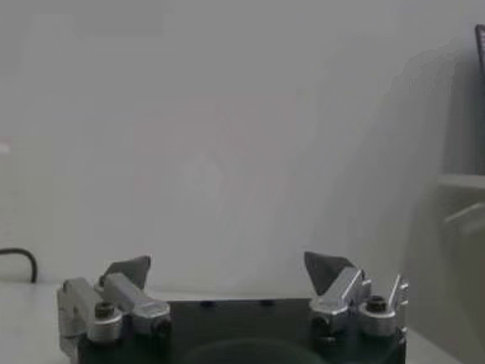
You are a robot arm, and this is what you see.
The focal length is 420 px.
- Distance of point (415, 233) from the lens?
- 75.1 cm
- For this photo, is point (480, 313) or point (131, 153) closer to the camera?
- Point (131, 153)
- Point (480, 313) from point (107, 185), distance?
- 70.7 cm
- Tell me the distance between the camera and point (107, 185).
- 60.3 cm
